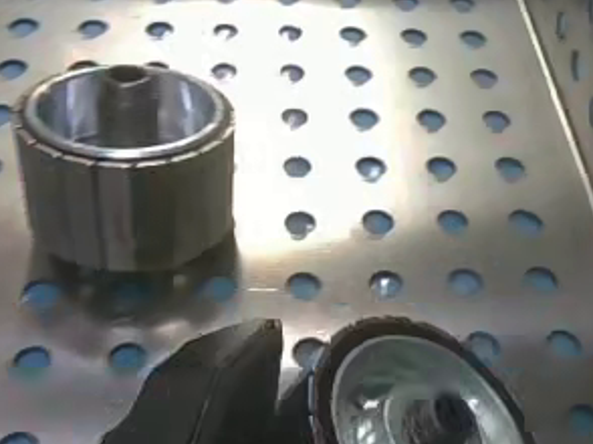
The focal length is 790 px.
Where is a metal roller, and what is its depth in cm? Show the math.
Position in the image: (105, 154)
Opposite edges: (23, 168), (232, 168)
Span in pixels = 232 − 23 = 209 px
Real span ≈ 3.2 cm
Depth = focal length × real span / span in pixels = 790 × 3.2 / 209 = 12.1 cm
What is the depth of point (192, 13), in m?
0.18
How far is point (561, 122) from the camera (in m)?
0.17
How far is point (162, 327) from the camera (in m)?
0.13
